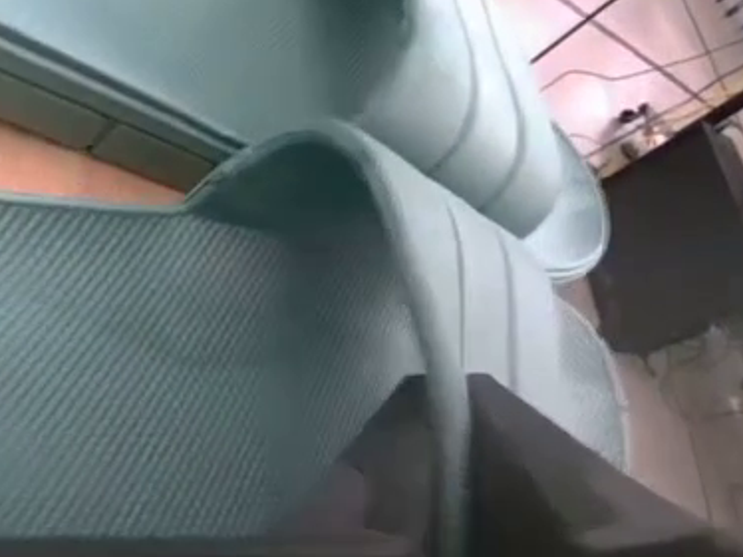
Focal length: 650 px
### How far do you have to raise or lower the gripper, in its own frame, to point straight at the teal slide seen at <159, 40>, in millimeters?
Up: 56 mm

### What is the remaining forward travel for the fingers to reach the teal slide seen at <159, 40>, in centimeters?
5.7 cm

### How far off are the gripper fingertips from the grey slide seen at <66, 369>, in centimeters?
6.8 cm

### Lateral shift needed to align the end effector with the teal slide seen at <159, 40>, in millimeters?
Left: 62 mm

